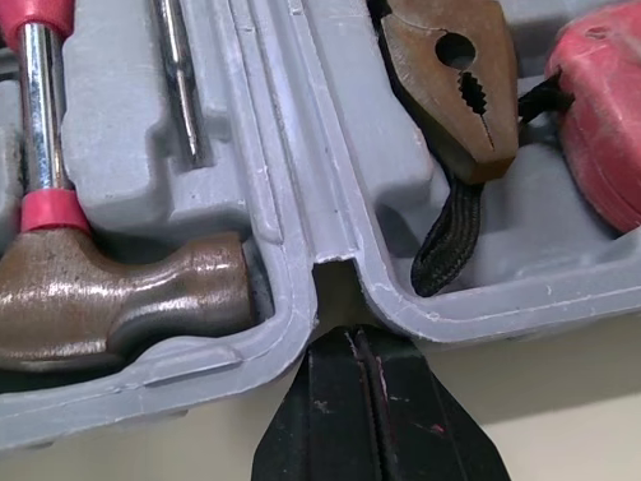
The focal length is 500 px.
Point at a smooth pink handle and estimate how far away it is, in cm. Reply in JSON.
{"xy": [51, 208], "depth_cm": 9.6}
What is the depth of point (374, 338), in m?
0.087
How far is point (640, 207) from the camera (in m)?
0.096
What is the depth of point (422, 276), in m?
0.094
